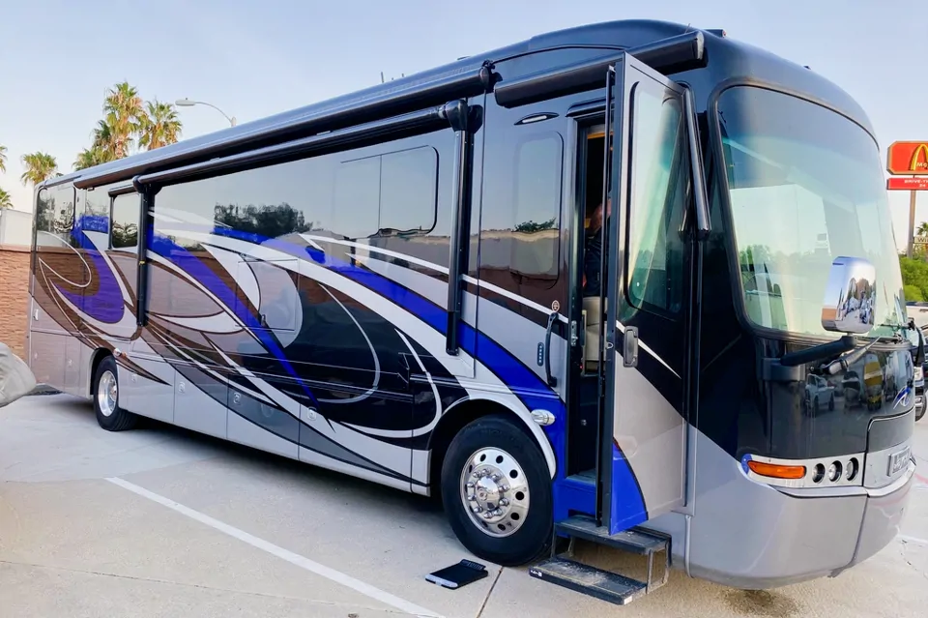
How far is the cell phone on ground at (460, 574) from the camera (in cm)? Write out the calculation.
Endpoints: (425, 578), (488, 572)
Real size ≈ 38.3 cm
Size in pixels = √((488 - 425)² + (578 - 572)²) = 63 px
Focal length ≈ 760 px
Distance from the camera = focal length × real size / size in pixels = 760 × 38.3 / 63 = 462.0 cm
